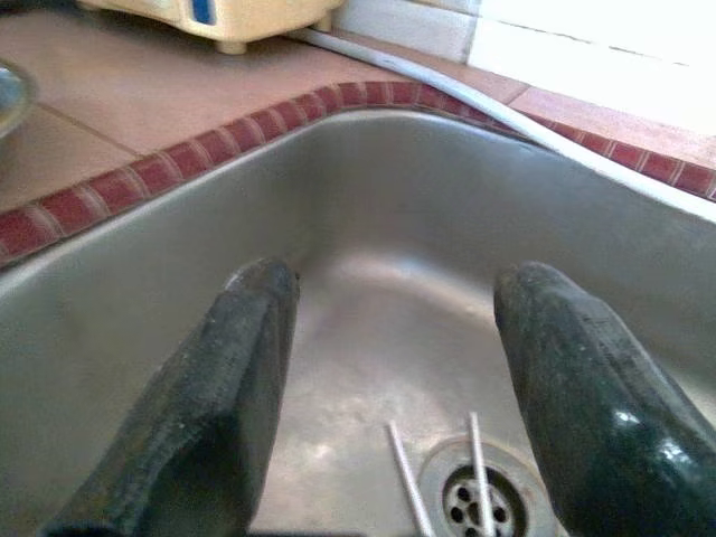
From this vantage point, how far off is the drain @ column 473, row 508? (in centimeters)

25.5 cm, roughly.

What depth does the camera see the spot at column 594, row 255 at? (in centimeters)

I'd estimate 28.1 cm.

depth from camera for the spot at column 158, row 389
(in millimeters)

Estimated at 59 mm.

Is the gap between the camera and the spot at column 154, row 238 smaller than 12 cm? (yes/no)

No.

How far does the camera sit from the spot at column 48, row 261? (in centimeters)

Roughly 17.0 cm.

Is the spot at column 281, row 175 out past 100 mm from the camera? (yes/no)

Yes.

